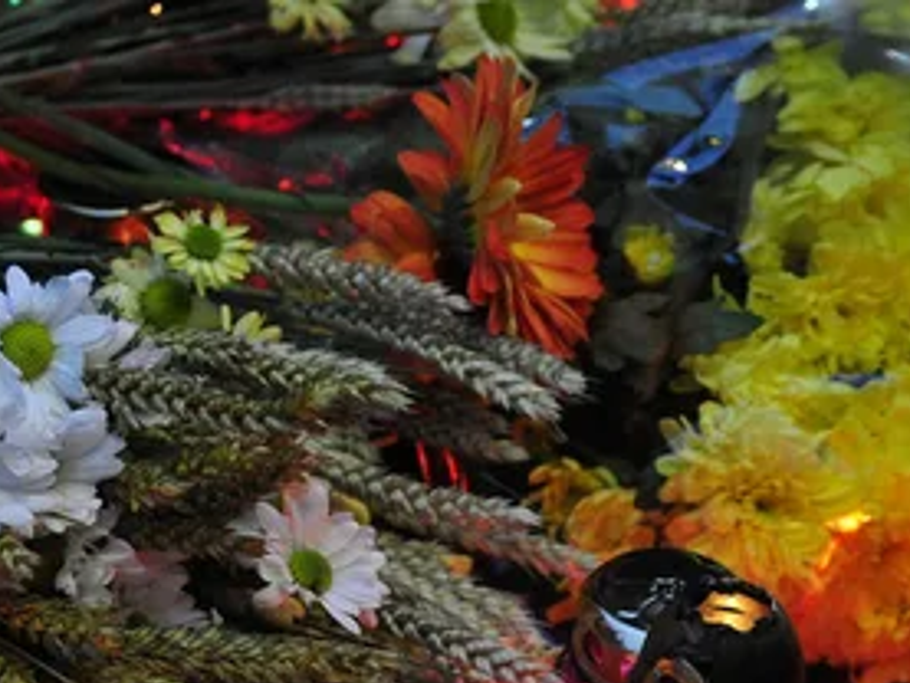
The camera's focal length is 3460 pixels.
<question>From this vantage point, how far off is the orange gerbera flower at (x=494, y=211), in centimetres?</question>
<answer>130 cm</answer>
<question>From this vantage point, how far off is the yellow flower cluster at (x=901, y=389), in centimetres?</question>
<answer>137 cm</answer>
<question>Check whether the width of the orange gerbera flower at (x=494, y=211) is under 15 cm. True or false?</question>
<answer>true</answer>
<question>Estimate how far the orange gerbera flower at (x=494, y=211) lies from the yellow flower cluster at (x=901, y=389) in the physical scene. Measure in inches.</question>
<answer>7 in</answer>
